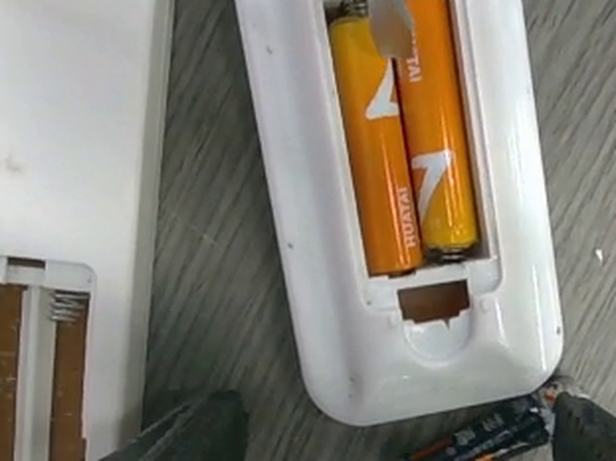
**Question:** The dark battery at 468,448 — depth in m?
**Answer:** 0.150 m.

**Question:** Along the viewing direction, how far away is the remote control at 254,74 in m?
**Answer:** 0.134 m.

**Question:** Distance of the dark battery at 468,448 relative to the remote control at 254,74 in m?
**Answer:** 0.081 m.

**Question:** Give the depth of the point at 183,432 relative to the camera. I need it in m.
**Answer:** 0.118 m.

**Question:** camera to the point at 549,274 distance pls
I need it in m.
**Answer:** 0.136 m.

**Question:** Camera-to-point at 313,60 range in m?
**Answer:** 0.132 m.

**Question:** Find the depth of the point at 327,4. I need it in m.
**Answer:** 0.134 m.

